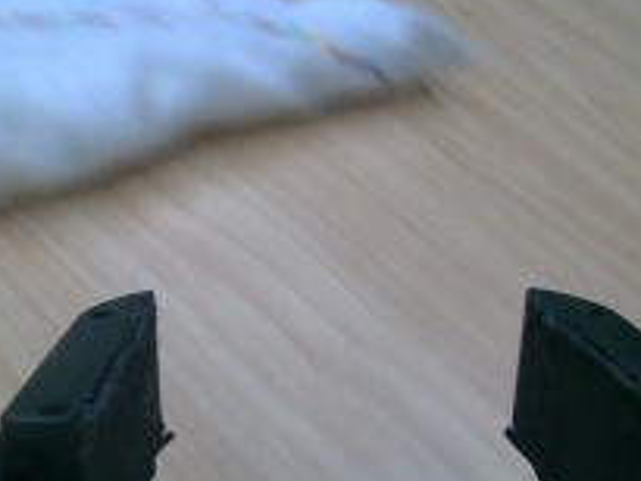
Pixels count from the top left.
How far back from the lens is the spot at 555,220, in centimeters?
About 25.5 cm from the camera.
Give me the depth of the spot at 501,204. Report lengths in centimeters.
Approximately 25.5 cm.
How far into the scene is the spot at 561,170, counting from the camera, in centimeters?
About 27.3 cm.
